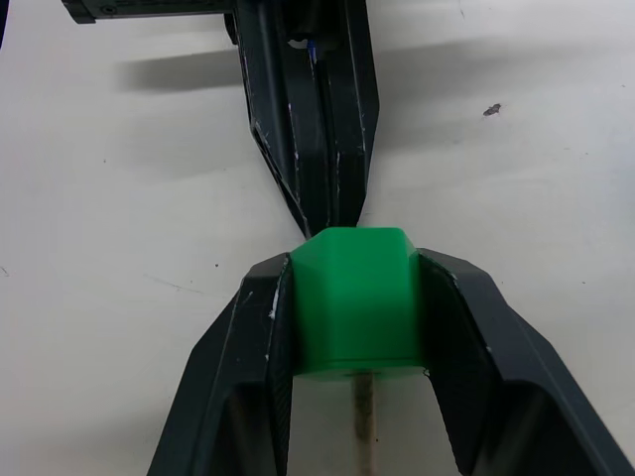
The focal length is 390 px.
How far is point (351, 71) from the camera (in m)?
0.10
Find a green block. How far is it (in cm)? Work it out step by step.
Location: (355, 297)
Endpoints: (353, 228), (360, 371)
Size in pixels = sqrt((360 - 353)^2 + (371 - 228)^2) = 143 px
True size ≈ 2.8 cm
Distance from the camera = focal length * true size / size in pixels = 390 * 2.8 / 143 = 7.6 cm
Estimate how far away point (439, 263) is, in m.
0.08
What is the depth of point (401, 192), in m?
0.12
